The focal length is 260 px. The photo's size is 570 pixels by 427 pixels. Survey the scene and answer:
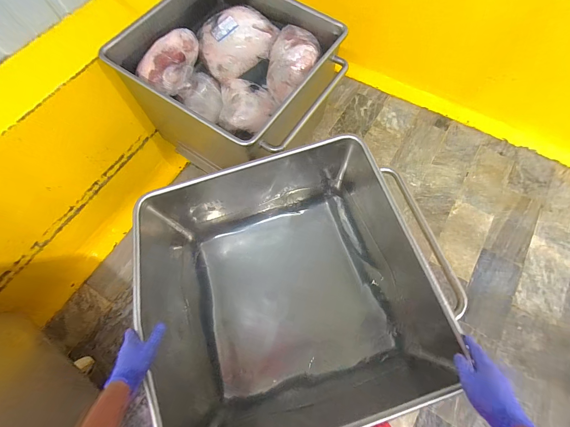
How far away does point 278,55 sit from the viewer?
95.3cm

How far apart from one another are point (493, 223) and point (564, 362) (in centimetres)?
66.8

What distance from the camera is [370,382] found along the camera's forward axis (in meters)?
0.726

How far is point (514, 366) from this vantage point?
44.67 inches

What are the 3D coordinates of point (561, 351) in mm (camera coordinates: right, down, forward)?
(1258, 629, 1190)

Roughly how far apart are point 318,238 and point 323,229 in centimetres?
4.2

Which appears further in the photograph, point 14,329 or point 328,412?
point 14,329

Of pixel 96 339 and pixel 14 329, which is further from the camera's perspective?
pixel 96 339

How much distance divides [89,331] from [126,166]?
884 millimetres

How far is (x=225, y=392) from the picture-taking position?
0.797 meters

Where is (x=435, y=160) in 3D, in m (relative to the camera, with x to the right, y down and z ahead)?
(0.848, -0.297, 1.477)

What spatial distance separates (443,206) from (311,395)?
3.840ft

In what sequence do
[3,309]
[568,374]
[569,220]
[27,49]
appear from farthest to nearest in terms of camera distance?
[569,220]
[568,374]
[3,309]
[27,49]

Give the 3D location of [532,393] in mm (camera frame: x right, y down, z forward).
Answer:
(1038, 753, 1096)

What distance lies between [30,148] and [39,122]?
0.349 ft

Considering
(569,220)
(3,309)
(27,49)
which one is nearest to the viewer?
(27,49)

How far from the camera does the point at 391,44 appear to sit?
1598 mm

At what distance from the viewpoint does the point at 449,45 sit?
1488 mm

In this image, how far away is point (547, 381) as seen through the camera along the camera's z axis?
44.17 inches

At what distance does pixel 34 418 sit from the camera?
122.3 centimetres

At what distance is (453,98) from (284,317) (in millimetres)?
1620

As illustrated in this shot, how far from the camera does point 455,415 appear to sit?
42.01 inches
